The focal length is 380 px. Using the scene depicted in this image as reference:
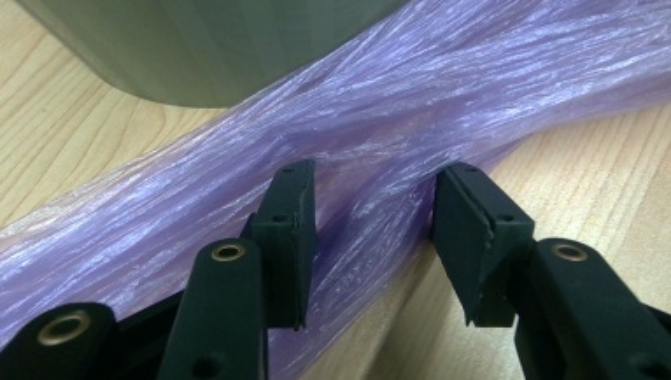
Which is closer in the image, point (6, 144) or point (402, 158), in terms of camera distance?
point (402, 158)

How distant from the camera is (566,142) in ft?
0.39

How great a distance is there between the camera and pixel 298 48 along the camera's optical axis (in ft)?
0.38

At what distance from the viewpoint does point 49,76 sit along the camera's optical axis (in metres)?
0.15

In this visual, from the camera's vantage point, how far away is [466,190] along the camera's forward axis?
83 mm

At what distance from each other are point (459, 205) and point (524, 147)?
0.139 ft

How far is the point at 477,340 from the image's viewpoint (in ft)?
0.32

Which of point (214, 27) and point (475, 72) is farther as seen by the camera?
point (475, 72)

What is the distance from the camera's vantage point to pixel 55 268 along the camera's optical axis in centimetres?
9.8

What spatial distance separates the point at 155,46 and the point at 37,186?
0.06 metres

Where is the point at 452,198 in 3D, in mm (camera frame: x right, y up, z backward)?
(27, -2, -86)

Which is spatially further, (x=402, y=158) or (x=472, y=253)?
(x=402, y=158)

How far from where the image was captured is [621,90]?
11.6 centimetres

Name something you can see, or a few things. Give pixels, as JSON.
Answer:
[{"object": "twisted film", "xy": [465, 90]}]

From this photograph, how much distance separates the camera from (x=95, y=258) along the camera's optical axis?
9.9 centimetres

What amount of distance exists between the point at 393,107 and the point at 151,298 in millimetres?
84

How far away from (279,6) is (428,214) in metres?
0.07

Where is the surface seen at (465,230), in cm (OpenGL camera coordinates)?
(2.7, -0.8, -8.0)
